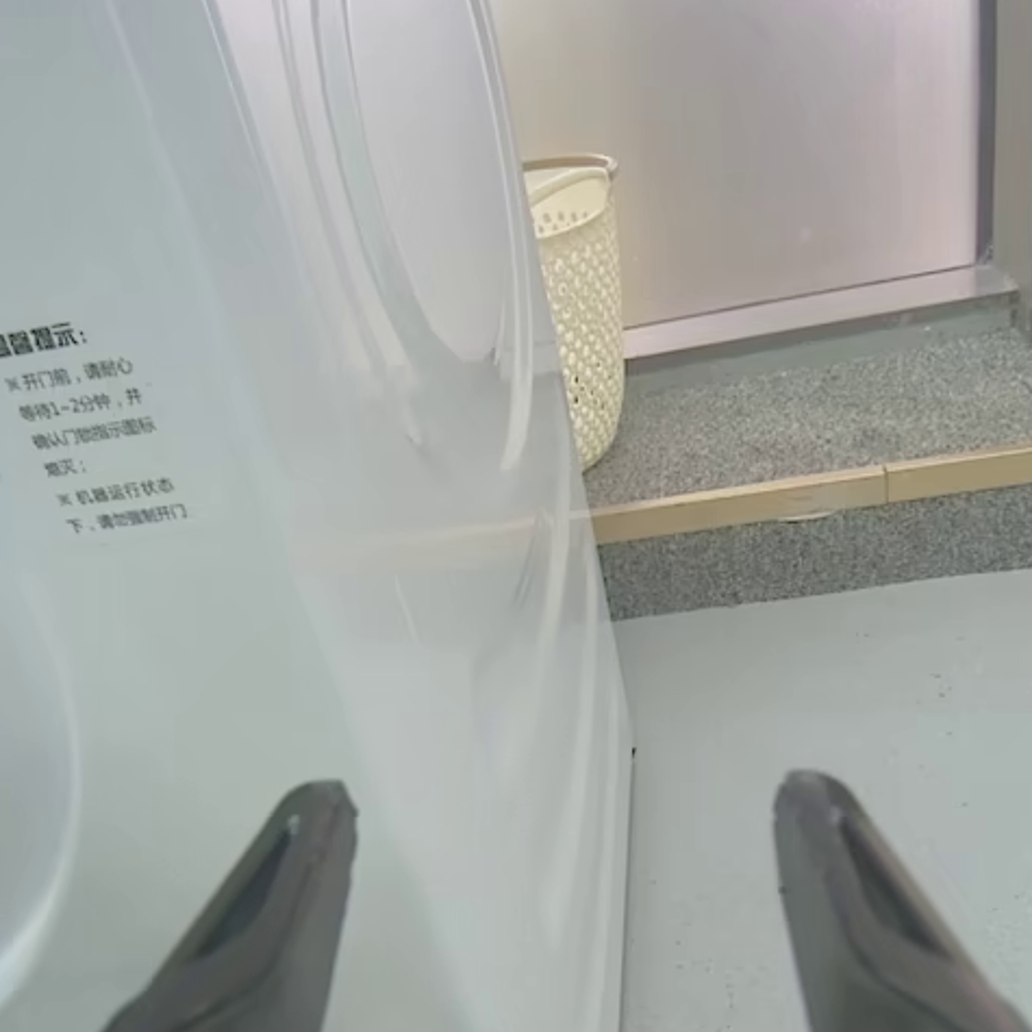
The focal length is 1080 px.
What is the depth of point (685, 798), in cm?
79.3
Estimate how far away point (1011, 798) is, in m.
0.727
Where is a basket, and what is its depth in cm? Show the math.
Location: (574, 179)
Opposite edges: (568, 156), (612, 442)
Apparent size = √((612 − 568)² + (442 − 156)²) = 289 px
True size ≈ 25.8 cm
Depth = focal length × true size / apparent size = 1080 × 25.8 / 289 = 96.4 cm
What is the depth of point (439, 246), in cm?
40.9
